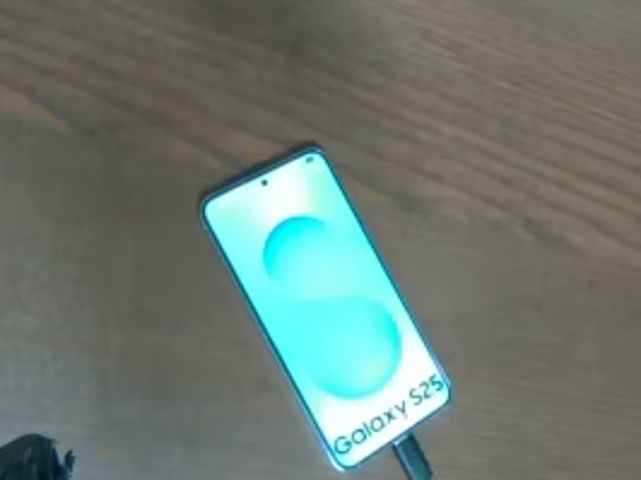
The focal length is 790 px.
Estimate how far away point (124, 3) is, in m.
0.38
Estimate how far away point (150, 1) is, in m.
0.39
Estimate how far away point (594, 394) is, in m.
0.44
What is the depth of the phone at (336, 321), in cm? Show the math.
Actual size: about 14.8 cm
Endpoints: (255, 169), (398, 437)
Size in pixels = sqrt((398 - 255)^2 + (437 - 169)^2) = 304 px
Distance from the camera = focal length * actual size / size in pixels = 790 * 14.8 / 304 = 38.5 cm
